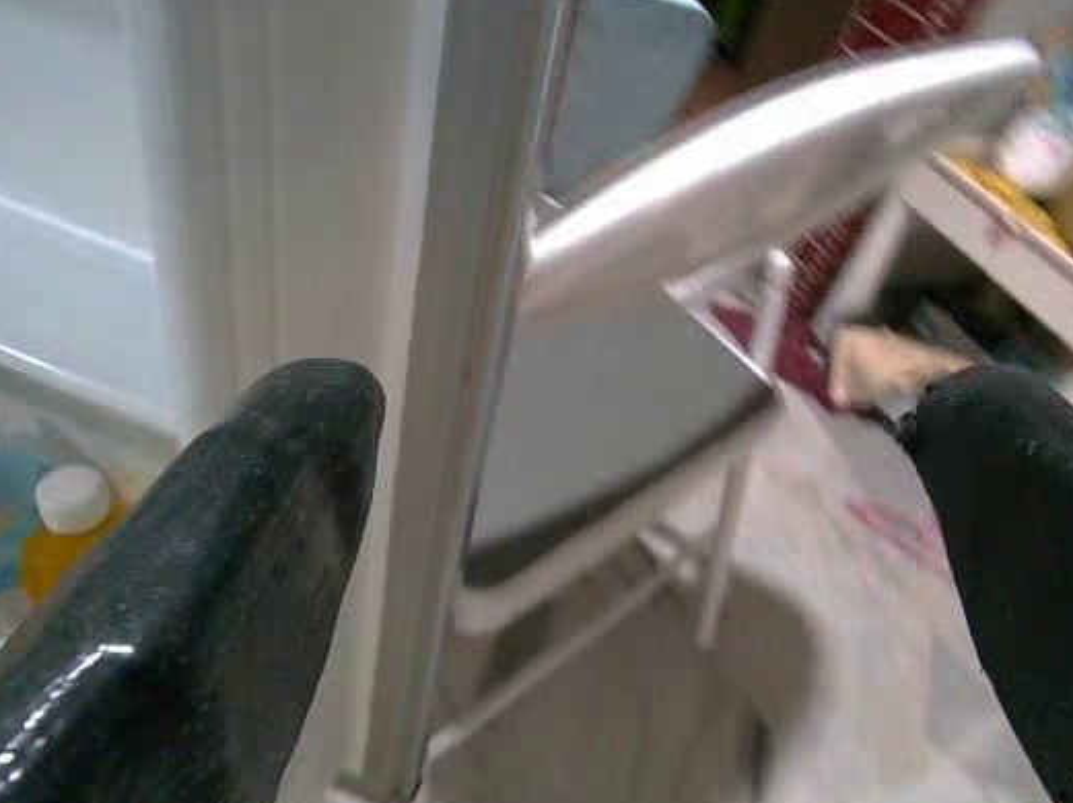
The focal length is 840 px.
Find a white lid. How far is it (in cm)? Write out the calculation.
Position in the image: (73, 495)
Opposite edges: (74, 466), (74, 532)
Span in pixels = 532 − 466 = 66 px
True span ≈ 3.1 cm
Distance from the camera = focal length × true span ÷ span in pixels = 840 × 3.1 ÷ 66 = 39.5 cm
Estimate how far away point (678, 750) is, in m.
0.87
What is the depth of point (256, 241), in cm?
22.3
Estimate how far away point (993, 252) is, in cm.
115.7
